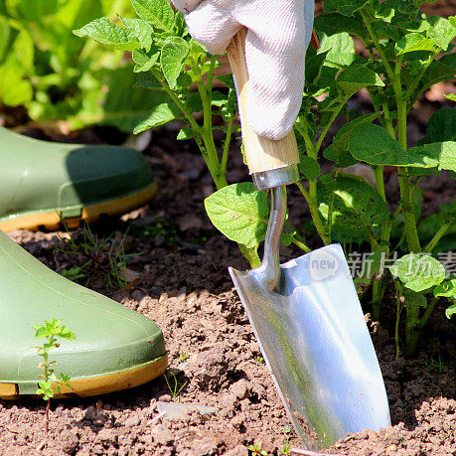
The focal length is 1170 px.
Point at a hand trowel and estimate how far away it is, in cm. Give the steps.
Position in the image: (305, 307)
Edges: (233, 39), (344, 435)
Apparent span = √((344 - 233)² + (435 - 39)²) = 411 px
True span ≈ 28.7 cm
Distance from the camera = focal length · true span / apparent span = 1170 · 28.7 / 411 = 81.7 cm
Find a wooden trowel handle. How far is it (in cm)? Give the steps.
Position in the image: (250, 139)
Edges: (231, 39), (274, 168)
Apparent span = √((274 - 231)² + (168 - 39)²) = 136 px
True span ≈ 9.1 cm
Distance from the camera = focal length · true span / apparent span = 1170 · 9.1 / 136 = 78.3 cm
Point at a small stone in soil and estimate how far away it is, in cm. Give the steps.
Position in the image: (181, 409)
Edges: (157, 409), (217, 409)
Apparent span = 217 - 157 = 60 px
True span ≈ 4.1 cm
Distance from the camera = focal length · true span / apparent span = 1170 · 4.1 / 60 = 80.0 cm
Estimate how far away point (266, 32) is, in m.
0.739
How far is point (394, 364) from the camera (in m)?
0.881
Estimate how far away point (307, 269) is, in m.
0.855
